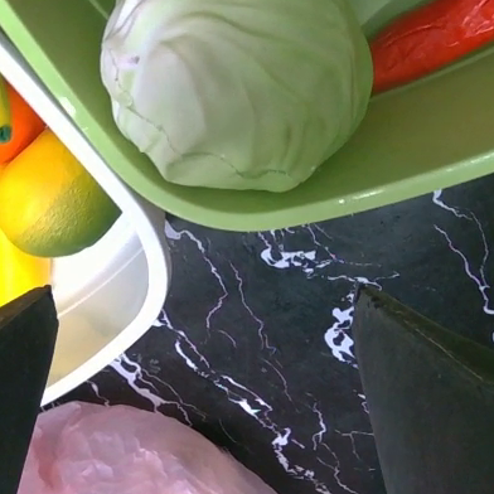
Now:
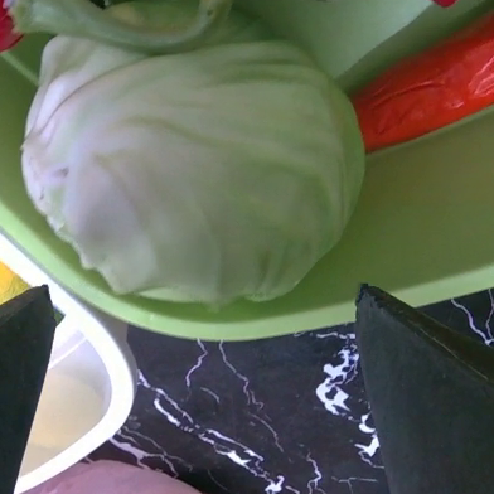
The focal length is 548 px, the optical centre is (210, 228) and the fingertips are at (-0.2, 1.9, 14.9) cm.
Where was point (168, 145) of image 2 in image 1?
[220, 32]
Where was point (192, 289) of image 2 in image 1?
[231, 155]
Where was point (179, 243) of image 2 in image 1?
[224, 110]
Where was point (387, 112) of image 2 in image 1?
[395, 51]
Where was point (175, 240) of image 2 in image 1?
[221, 107]
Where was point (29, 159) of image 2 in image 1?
[108, 51]
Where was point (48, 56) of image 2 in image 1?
out of view
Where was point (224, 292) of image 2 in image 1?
[255, 162]
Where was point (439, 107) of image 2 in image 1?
[437, 46]
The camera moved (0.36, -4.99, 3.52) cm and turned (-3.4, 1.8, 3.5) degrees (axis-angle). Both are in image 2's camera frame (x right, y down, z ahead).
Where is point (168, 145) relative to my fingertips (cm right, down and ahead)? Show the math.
In image 1: (220, 32)
Lens distortion: small
Without the rotation = (220, 32) rotated by (3.4, -1.8, -3.5) degrees = (190, -5)
Shift in y = -5 - 145 = -150 px
Pixels from centre = -5 - 228 = -233 px
Depth = (focal length × move down - pixels from centre × move ahead) / shift = (548 × (-4.99) - (-233) × 3.52) / (-150) = (-2734.52 - (-820.16)) / (-150) = -1914.36 / (-150) = 12.8 cm
Right of the camera = (x - centre x) × depth / focal length = (168 - 210) × 12.8 / 548 = -1.0 cm
Down from the camera = (y - centre y) × depth / focal length = (145 - 228) × 12.8 / 548 = -1.9 cm
Offset = (right, down, depth) - fingertips = (-1.0, -1.9, 12.8) - (-0.2, 1.9, 14.9) = (-0.8, -3.8, -2.1) cm
Would closing now pinch that exact spot? no
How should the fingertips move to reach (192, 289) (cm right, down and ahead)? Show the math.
In image 1: (231, 155)
Lens distortion: small
Without the rotation = (231, 155) rotated by (3.4, -1.8, -3.5) degrees = (208, 121)
Shift in y = 121 - 289 = -168 px
Pixels from centre = 121 - 228 = -107 px
Depth = (focal length × move down - pixels from centre × move ahead) / shift = (548 × (-4.99) - (-107) × 3.52) / (-168) = (-2734.52 - (-376.64)) / (-168) = -2357.88 / (-168) = 14.0 cm
Right of the camera = (x - centre x) × depth / focal length = (192 - 210) × 14.0 / 548 = -0.5 cm
Down from the camera = (y - centre y) × depth / focal length = (289 - 228) × 14.0 / 548 = 1.6 cm
Offset = (right, down, depth) - fingertips = (-0.5, 1.6, 14.0) - (-0.2, 1.9, 14.9) = (-0.3, -0.3, -0.9) cm
Would closing now pinch that exact spot? yes
